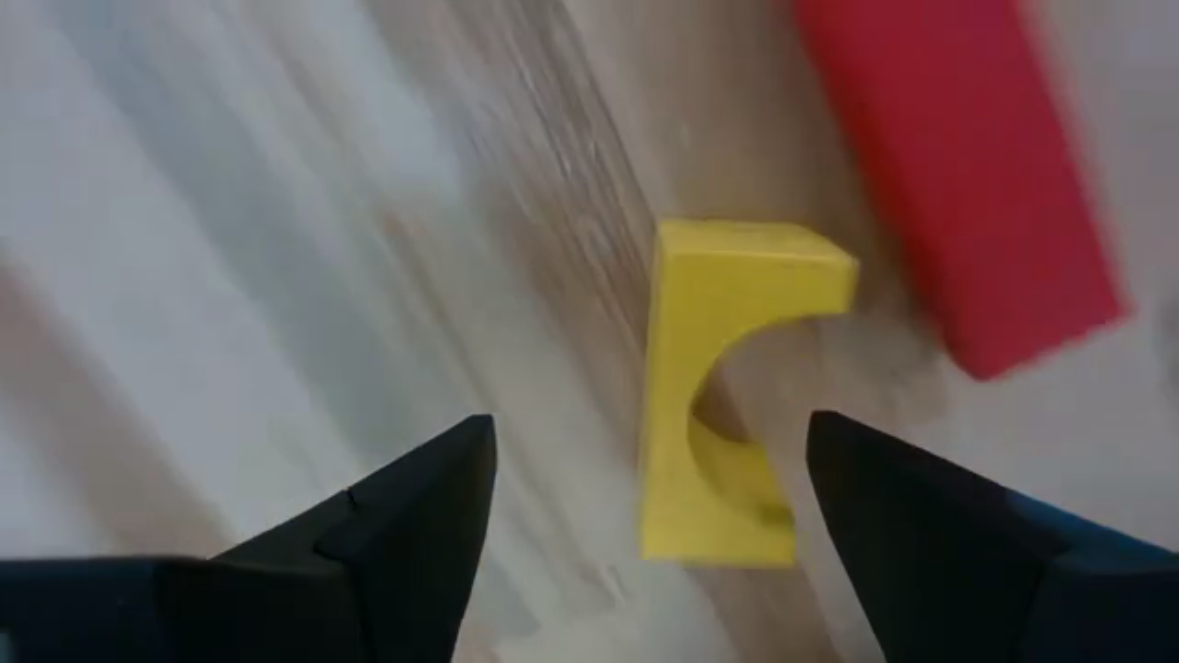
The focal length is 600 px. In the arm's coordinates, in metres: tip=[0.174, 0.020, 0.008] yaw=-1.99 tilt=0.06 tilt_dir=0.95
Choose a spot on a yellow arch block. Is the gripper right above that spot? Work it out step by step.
Yellow arch block: pixel (673, 383)
Going straight down, the gripper lands at: (650, 442)
Offset right in the picture ≈ 0.002 m
Offset up in the picture ≈ 0.014 m
Picture right, in the arm's axes = (cos(yaw), sin(yaw)) = (cos(-1.99), sin(-1.99)) = (-0.407, -0.913)
Picture up, in the arm's axes = (-sin(yaw), cos(yaw)) = (0.913, -0.407)
Move = offset right · picture right + offset up · picture up = 0.002 · (-0.407, -0.913) + 0.014 · (0.913, -0.407) = (0.012, -0.008) m
Target = tip + move = (0.174, 0.020) + (0.012, -0.008) = (0.186, 0.012) m
Distance to move = √(0.012² + (-0.008)²) = 0.014 m
Lined up (within 0.02 m)? 0.014 < 0.02, so yes
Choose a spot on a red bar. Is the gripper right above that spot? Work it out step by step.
Red bar: pixel (958, 175)
Going straight down, the gripper lands at: (650, 442)
Offset right in the picture ≈ 0.050 m
Offset up in the picture ≈ 0.047 m
Picture right, in the arm's axes = (cos(yaw), sin(yaw)) = (cos(-1.99), sin(-1.99)) = (-0.407, -0.913)
Picture up, in the arm's axes = (-sin(yaw), cos(yaw)) = (0.913, -0.407)
Move = offset right · picture right + offset up · picture up = 0.050 · (-0.407, -0.913) + 0.047 · (0.913, -0.407) = (0.023, -0.065) m
Target = tip + move = (0.174, 0.020) + (0.023, -0.065) = (0.197, -0.045) m
Distance to move = √(0.023² + (-0.065)²) = 0.069 m
Lined up (within 0.02 m)? 0.069 ≥ 0.02, so no
